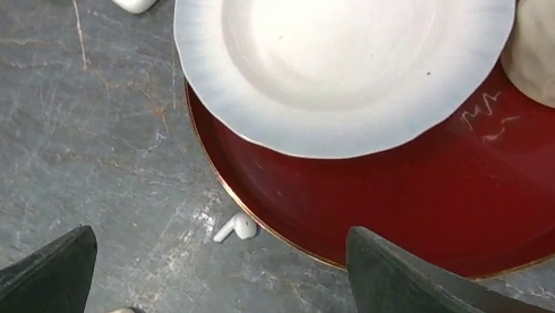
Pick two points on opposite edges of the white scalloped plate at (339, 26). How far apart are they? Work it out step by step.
Actual size ≈ 20.1 cm
Edge pixels: (174, 31), (509, 31)
Apparent size = 509 - 174 = 335 px
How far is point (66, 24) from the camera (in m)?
0.377
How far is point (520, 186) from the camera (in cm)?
26.8
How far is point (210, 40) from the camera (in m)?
0.296
